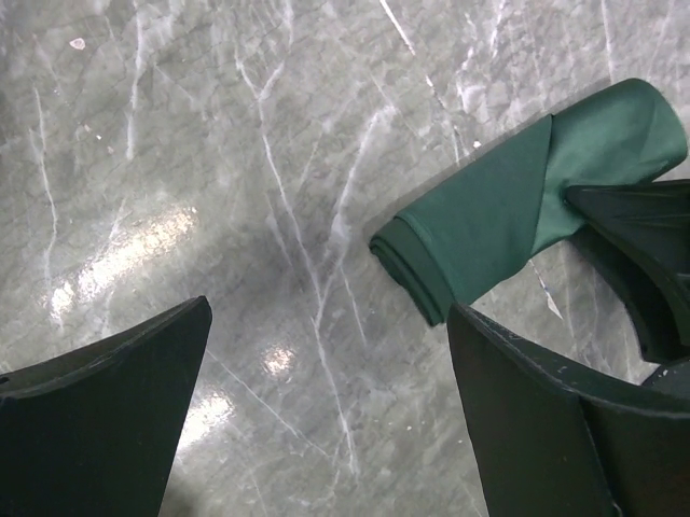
**Question:** For this image, determine the depth of the spot at pixel (643,140).
**Answer:** 30.5 cm

**Question:** what is distance of the spot at pixel (424,175) to the camera
**Answer:** 29.4 cm

**Question:** The spot at pixel (314,268) or the spot at pixel (469,375): which one is nearer the camera?
**Answer:** The spot at pixel (469,375)

**Question:** what is distance of the spot at pixel (223,326) to the camera
**Answer:** 25.8 cm

**Question:** How far would I have to move to get from the spot at pixel (643,140) to the spot at pixel (223,326) in a straight line?
**Answer:** 32.3 cm

**Question:** Give me the depth of the spot at pixel (189,100).
**Answer:** 24.7 cm

